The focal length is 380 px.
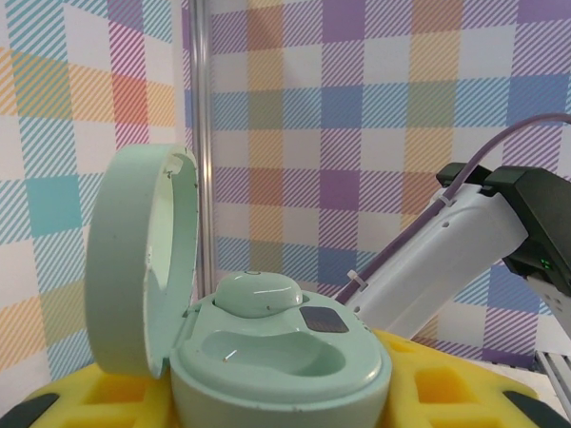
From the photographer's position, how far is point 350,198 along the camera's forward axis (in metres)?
0.82

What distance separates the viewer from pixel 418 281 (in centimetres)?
27.6

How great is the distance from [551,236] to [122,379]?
0.30m

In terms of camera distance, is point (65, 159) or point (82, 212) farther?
point (82, 212)

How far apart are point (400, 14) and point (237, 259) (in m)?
0.65

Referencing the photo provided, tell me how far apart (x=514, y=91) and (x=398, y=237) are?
0.55 m

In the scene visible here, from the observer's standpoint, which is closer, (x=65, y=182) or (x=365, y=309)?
(x=365, y=309)

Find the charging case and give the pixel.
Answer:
(281, 374)

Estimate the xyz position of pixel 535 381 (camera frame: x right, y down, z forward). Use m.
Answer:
(0.419, 0.282, 0.633)

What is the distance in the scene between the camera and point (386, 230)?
2.628 ft

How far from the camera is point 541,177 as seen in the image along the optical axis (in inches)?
10.21

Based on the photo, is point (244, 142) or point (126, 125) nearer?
point (126, 125)

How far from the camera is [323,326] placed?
0.237 ft

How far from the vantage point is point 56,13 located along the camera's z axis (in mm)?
550

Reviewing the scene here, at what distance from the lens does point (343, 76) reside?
2.568ft

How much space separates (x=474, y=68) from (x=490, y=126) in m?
0.11

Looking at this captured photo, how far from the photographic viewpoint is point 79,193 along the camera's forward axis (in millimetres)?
610

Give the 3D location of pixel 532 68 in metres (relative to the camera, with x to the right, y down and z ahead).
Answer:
(0.437, -0.259, 0.666)
